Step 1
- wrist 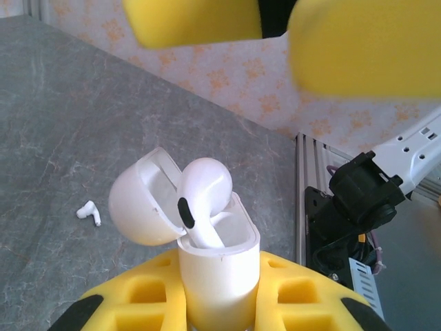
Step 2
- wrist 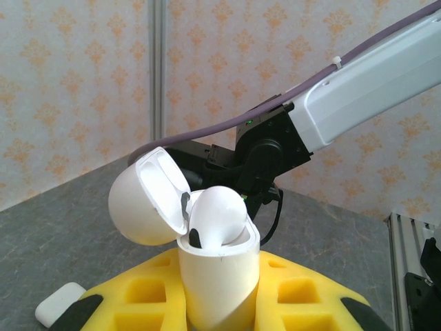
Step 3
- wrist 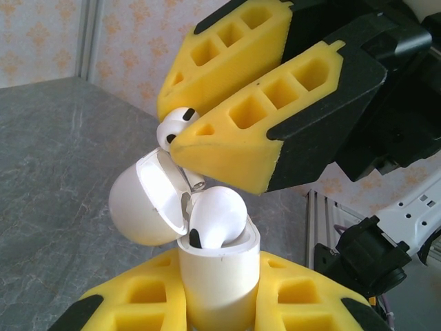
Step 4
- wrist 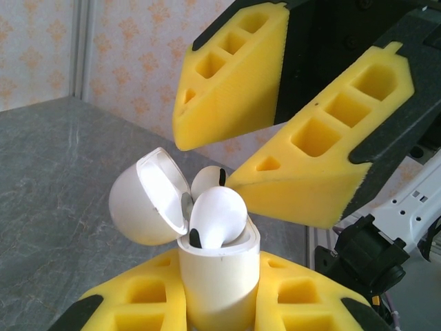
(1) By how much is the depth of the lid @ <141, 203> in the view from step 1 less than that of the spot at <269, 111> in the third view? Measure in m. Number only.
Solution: 0.028
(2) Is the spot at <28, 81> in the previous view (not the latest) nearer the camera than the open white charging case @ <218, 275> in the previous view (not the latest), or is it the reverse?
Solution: open white charging case @ <218, 275> in the previous view (not the latest)
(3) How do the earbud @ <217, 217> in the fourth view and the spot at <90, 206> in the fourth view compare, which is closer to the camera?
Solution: earbud @ <217, 217> in the fourth view
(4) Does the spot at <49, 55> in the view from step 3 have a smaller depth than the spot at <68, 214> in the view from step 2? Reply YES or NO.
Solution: NO
